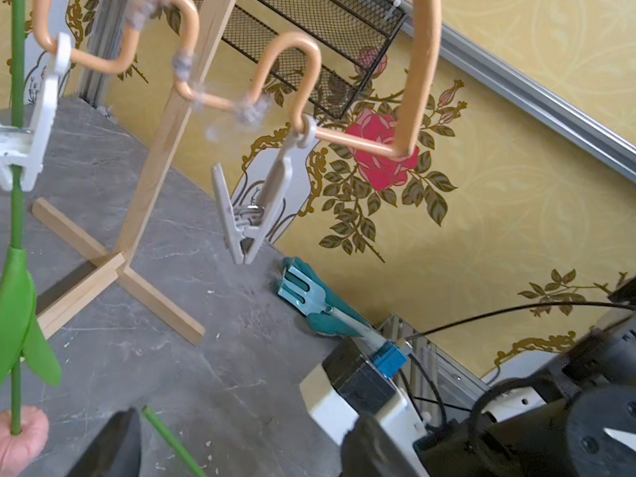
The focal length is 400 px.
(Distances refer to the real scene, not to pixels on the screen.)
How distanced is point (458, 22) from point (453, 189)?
23.3 cm

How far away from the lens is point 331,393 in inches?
9.54

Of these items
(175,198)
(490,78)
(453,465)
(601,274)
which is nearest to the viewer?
(453,465)

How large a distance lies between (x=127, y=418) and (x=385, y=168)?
0.654m

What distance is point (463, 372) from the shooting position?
32.12 inches

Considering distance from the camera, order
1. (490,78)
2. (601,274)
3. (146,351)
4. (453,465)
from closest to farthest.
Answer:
(453,465) < (146,351) < (490,78) < (601,274)

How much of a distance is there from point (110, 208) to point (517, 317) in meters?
0.681

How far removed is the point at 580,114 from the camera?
0.600 m

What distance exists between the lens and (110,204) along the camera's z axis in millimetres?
559

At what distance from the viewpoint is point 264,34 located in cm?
63.4

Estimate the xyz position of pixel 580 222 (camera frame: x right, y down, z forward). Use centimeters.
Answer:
(37.0, -2.7, 68.1)

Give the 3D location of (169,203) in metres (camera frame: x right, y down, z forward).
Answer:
(-0.252, -0.057, 0.645)

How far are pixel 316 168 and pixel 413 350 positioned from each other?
1.124 feet

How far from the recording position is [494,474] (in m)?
0.272

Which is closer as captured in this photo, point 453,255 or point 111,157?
point 111,157

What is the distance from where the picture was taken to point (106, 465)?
7.3cm

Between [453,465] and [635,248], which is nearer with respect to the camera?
[453,465]

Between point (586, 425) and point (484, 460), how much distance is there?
0.217 feet

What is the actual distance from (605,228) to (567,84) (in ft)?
0.675

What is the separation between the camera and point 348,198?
740 millimetres

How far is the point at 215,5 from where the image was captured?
0.316 metres

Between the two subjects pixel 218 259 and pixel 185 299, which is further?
pixel 218 259

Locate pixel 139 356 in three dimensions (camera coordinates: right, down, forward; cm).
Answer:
(-20.4, 12.6, 43.7)
